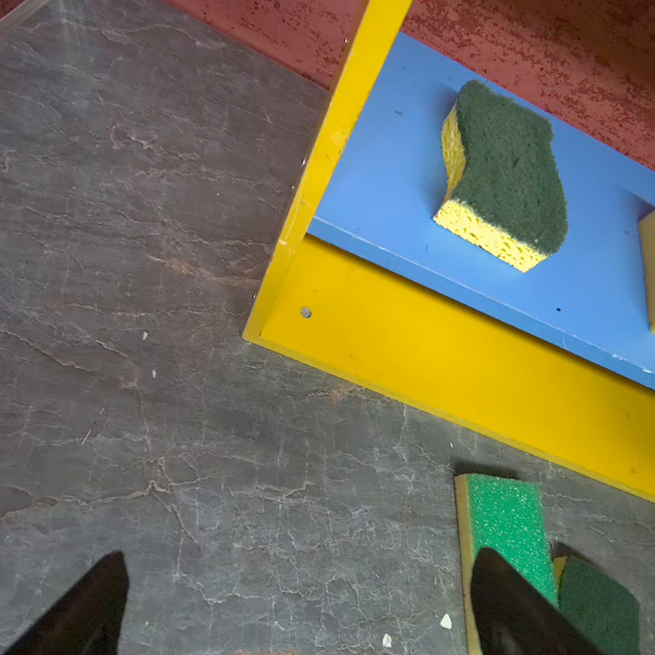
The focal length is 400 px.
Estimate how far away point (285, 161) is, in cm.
42.0
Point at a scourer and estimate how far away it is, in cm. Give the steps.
Pixel: (504, 205)
Opposite edges: (442, 144), (566, 213)
Size in the image = √((566 - 442)² + (213 - 144)²) = 142 px
Actual size ≈ 8.2 cm
Distance from the camera = focal length · actual size / size in the image = 400 · 8.2 / 142 = 23.1 cm
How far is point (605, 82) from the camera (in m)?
0.428
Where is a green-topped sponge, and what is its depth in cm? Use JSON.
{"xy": [596, 603], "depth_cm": 29.8}
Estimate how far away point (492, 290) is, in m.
0.222
